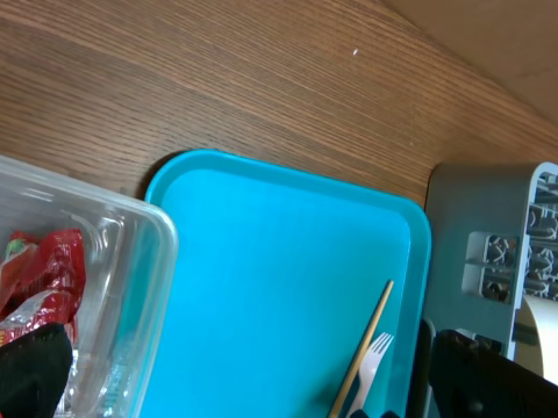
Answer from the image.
Input: What's the depth to the point at x=415, y=48, in m? Format: JSON
Output: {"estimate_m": 0.416}
Input: How far is the point at x=167, y=396 to the point at x=542, y=148, in m? Format: JSON
Output: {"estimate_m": 0.559}
Input: For this image, determine the depth of the point at x=31, y=157. Give it in m. Format: JSON
Output: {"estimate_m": 0.243}
Input: What is the distance between the camera and the point at x=279, y=350, in m? Format: JSON
Output: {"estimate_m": 0.340}
